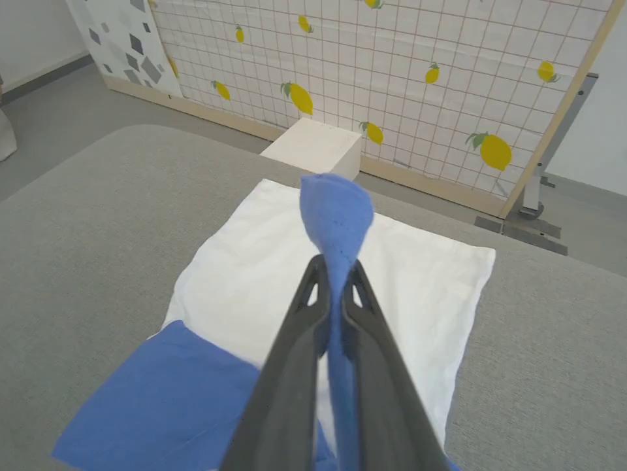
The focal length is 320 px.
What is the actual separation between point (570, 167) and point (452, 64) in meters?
0.490

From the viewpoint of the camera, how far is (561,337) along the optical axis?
332 millimetres

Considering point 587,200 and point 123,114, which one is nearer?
point 587,200

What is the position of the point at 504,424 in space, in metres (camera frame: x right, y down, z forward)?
(0.171, 0.169, 0.279)

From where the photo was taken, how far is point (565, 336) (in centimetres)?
33.4

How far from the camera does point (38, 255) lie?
0.437 meters

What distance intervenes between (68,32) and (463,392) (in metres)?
2.374

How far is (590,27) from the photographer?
1.842 ft

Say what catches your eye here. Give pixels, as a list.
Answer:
- blue cloth (336, 216)

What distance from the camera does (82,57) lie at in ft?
5.941

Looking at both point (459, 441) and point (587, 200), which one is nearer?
point (459, 441)

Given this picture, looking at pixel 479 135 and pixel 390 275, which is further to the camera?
pixel 479 135

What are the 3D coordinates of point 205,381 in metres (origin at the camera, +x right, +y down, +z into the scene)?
(-0.100, 0.136, 0.303)

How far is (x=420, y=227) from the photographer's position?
44.6 centimetres

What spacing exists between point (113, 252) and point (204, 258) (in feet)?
0.423

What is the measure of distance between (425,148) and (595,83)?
416 millimetres

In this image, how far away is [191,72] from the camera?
1207mm

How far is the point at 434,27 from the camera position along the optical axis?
2.291ft
